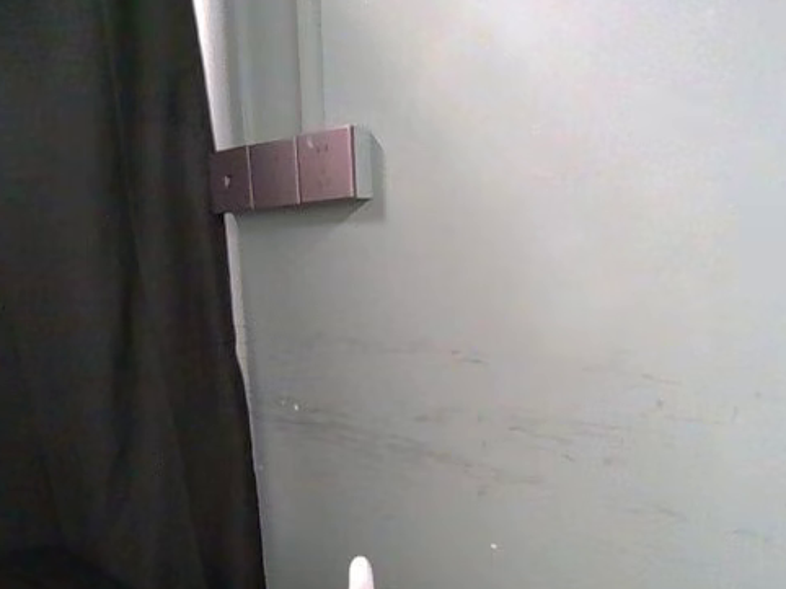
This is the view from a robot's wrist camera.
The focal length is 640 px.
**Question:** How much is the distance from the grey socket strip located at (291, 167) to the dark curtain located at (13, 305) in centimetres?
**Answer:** 42.0 centimeters.

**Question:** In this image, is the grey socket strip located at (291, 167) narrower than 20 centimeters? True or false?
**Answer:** True.

